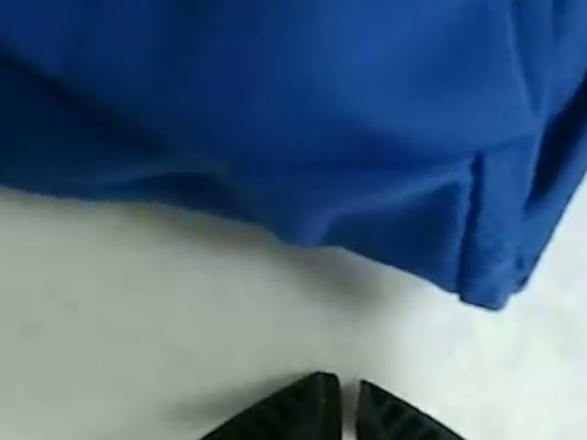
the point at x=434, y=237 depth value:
0.085 metres.
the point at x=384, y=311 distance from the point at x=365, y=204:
0.041 metres.
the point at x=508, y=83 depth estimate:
0.073 metres.
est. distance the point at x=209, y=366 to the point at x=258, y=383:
0.008 metres.
